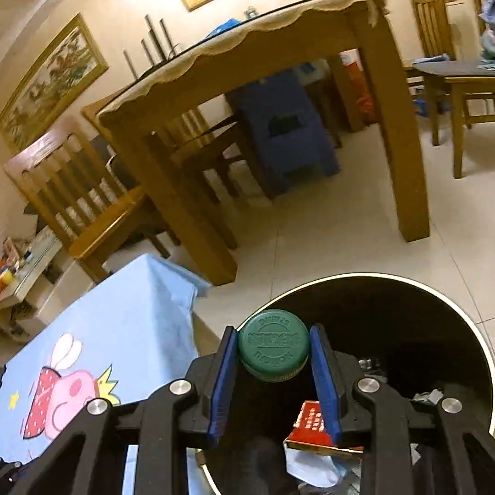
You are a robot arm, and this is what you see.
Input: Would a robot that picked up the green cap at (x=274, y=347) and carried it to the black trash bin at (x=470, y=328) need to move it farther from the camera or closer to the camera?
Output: farther
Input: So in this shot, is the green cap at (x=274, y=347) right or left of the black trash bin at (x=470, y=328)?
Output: left
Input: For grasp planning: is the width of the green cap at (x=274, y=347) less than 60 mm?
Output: yes
